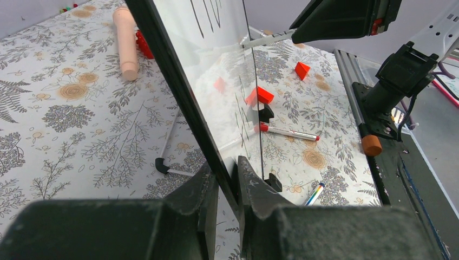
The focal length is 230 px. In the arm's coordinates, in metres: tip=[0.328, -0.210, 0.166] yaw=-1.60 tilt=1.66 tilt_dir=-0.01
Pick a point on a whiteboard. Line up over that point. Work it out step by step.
Whiteboard: pixel (206, 26)
Spot straight below the gripper: (227, 161)
Error right in the picture ≈ -0.025 m
Error up in the picture ≈ 0.019 m
Picture right, in the arm's axes = (cos(yaw), sin(yaw)) = (cos(-1.60), sin(-1.60)) = (-0.029, -1.000)
Picture up, in the arm's axes = (-sin(yaw), cos(yaw)) = (1.000, -0.029)
Move = error right · picture right + error up · picture up = -0.025 · (-0.029, -1.000) + 0.019 · (1.000, -0.029) = (0.020, 0.024) m
New position = tip + move = (0.328, -0.210) + (0.020, 0.024) = (0.348, -0.186) m
Length of the move = √(0.020² + 0.024²) = 0.031 m
Lined up already (within 0.02 m)? 0.031 ≥ 0.02, so no
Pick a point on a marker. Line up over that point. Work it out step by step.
Marker: pixel (319, 189)
Spot straight below the gripper: (227, 161)
Error right in the picture ≈ 0.168 m
Error up in the picture ≈ 0.091 m (measured in the arm's xy plane; from this camera angle, the point appears below the landing spot)
Picture right, in the arm's axes = (cos(yaw), sin(yaw)) = (cos(-1.60), sin(-1.60)) = (-0.029, -1.000)
Picture up, in the arm's axes = (-sin(yaw), cos(yaw)) = (1.000, -0.029)
Move = error right · picture right + error up · picture up = 0.168 · (-0.029, -1.000) + 0.091 · (1.000, -0.029) = (0.086, -0.171) m
New position = tip + move = (0.328, -0.210) + (0.086, -0.171) = (0.414, -0.381) m
Length of the move = √(0.086² + (-0.171)²) = 0.191 m
Lined up already (within 0.02 m)? 0.191 ≥ 0.02, so no
